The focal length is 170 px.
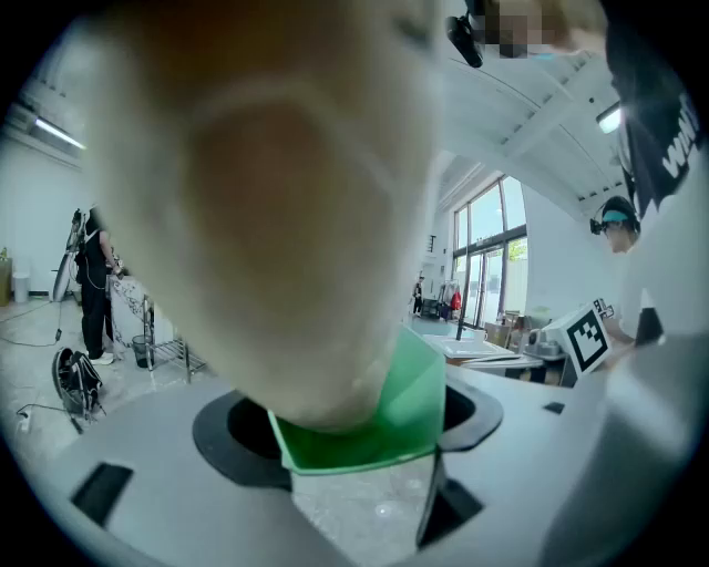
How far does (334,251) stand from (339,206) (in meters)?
0.016

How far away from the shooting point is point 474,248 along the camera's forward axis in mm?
4683

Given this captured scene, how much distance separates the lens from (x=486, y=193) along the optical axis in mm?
4137

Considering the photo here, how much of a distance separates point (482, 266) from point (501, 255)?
30.63 inches

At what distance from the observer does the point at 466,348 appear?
3.573 feet

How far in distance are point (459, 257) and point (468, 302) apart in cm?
174.6

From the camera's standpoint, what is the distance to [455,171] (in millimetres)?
4636

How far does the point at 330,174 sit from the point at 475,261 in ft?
20.118

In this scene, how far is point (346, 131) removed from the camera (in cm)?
5.2

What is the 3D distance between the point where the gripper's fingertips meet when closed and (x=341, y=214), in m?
0.096

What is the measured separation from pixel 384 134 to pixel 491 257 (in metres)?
5.688

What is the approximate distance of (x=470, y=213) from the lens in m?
5.039

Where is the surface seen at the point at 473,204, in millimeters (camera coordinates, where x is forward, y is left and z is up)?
(4863, -4212, 2802)

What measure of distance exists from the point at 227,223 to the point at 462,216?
7.362 metres

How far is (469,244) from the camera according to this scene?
16.453 feet

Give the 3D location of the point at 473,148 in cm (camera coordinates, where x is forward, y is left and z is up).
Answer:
(123.4, -123.7, 139.9)

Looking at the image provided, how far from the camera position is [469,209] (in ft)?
16.652

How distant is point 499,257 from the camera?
374.4 centimetres

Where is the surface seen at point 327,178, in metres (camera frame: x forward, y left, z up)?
(0.054, 0.010, 0.037)

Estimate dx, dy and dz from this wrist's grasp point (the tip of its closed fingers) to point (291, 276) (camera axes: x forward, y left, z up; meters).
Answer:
(-0.055, 0.029, 0.056)
